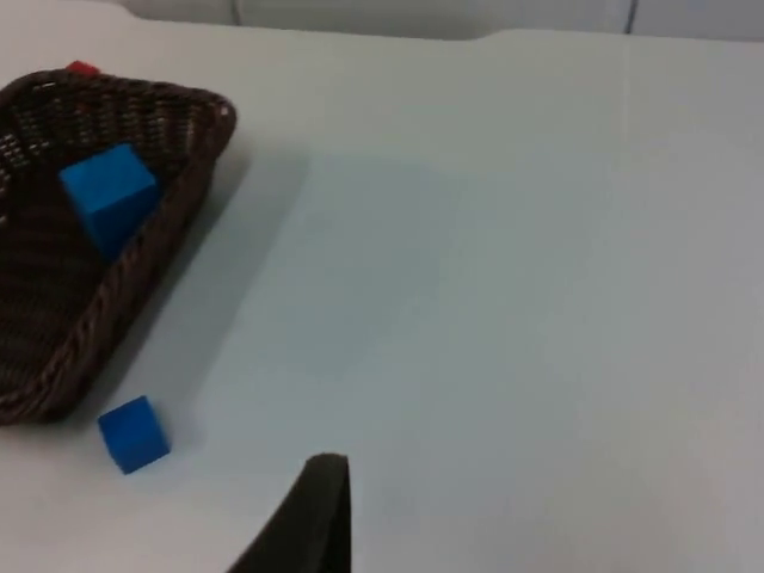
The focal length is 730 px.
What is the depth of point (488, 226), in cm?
54.6
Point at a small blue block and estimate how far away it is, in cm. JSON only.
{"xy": [133, 433], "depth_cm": 41.3}
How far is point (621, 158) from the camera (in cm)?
58.8
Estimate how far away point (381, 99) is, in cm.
65.5
